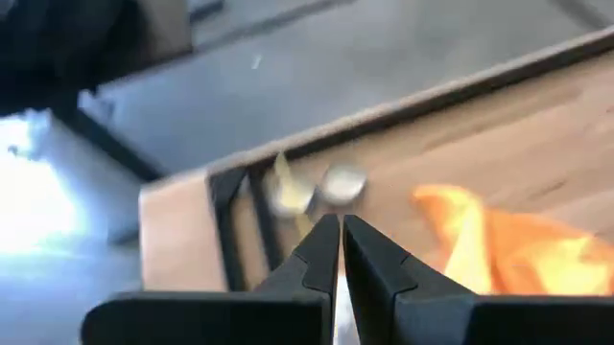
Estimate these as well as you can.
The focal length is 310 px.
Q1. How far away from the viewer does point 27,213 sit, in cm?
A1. 157.7 cm

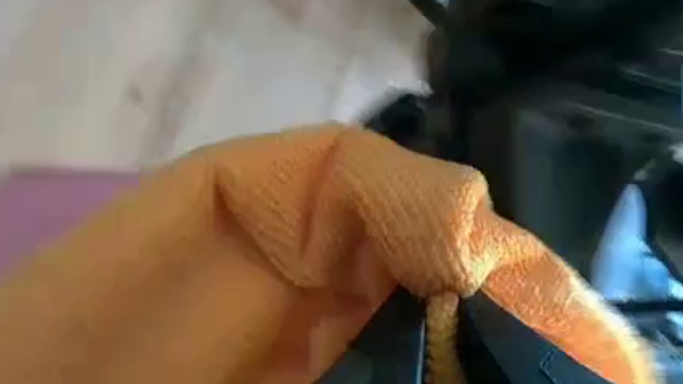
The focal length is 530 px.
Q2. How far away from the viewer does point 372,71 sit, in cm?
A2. 40.8 cm

